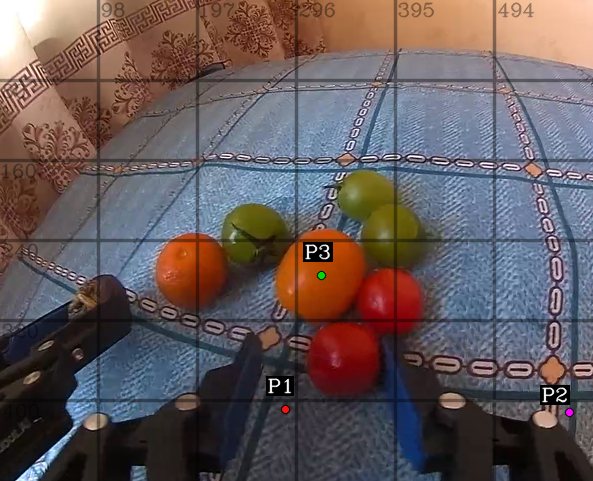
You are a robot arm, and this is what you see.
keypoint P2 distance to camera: 0.07 meters
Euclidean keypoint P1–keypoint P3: 0.06 meters
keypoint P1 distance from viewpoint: 0.12 meters
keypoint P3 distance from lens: 0.12 meters
